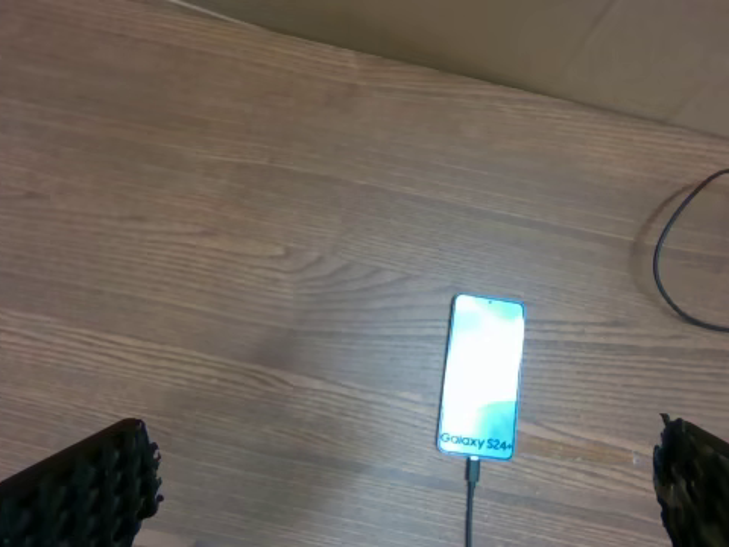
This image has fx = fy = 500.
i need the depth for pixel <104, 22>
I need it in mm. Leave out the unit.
574
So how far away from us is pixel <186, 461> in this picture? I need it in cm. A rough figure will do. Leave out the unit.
47
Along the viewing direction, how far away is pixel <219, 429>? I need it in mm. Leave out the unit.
473
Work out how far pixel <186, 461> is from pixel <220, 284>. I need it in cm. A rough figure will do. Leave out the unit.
17
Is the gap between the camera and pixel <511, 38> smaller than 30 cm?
no
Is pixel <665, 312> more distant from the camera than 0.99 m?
no
